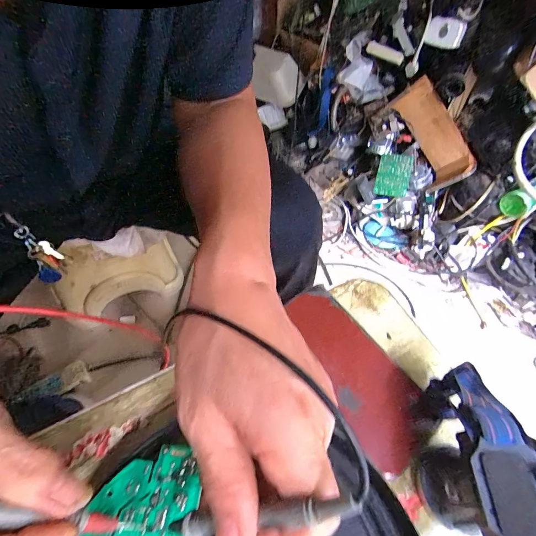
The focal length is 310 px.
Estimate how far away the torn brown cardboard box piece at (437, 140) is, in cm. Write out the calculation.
Endpoints: (406, 88), (457, 182)
True size ≈ 31.4 cm
Size in pixels = √((457 − 406)² + (182 − 88)²) = 107 px
Distance from the camera = focal length × true size ÷ size in pixels = 310 × 31.4 ÷ 107 = 91.0 cm
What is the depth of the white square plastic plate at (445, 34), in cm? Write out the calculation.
Endpoints: (427, 28), (463, 39)
True size ≈ 9.3 cm
Size in pixels = √((463 − 427)² + (39 − 28)²) = 38 px
Distance from the camera = focal length × true size ÷ size in pixels = 310 × 9.3 ÷ 38 = 75.9 cm
